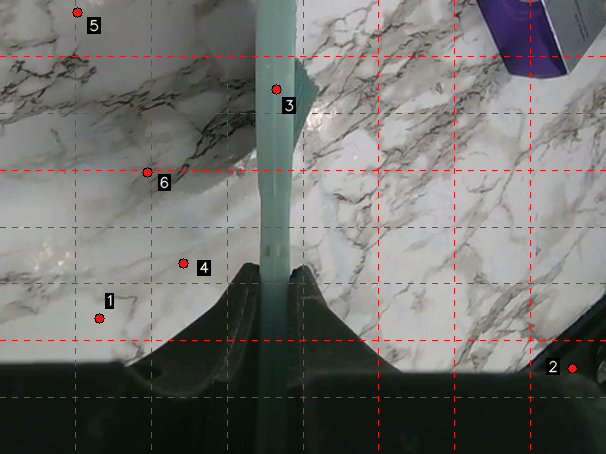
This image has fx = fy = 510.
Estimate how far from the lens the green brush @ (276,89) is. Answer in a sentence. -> Its depth is about 12.2 centimetres.
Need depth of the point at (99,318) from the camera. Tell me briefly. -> 23.3 centimetres, roughly.
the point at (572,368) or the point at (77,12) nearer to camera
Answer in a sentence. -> It looks like the point at (77,12) is nearer.
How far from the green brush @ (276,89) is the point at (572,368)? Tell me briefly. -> Around 50.3 centimetres, point to point.
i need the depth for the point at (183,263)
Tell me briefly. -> 24.8 centimetres from the camera.
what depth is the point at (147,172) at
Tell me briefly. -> Maybe 22.5 centimetres.
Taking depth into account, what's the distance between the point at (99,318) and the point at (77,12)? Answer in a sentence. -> I'd say 13.1 centimetres.
